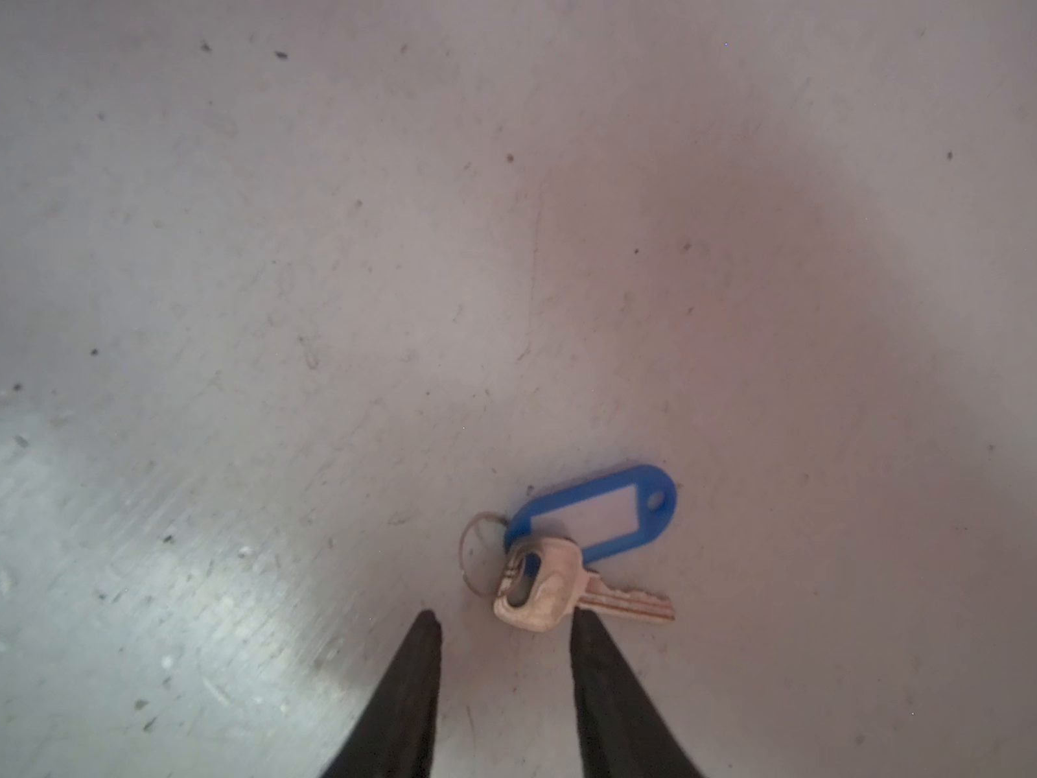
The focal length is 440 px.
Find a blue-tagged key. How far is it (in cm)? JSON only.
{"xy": [612, 514], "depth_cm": 11.8}
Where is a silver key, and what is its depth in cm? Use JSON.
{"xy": [547, 585], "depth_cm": 11.4}
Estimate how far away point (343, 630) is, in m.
0.11
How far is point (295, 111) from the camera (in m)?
0.10
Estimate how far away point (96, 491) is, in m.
0.10
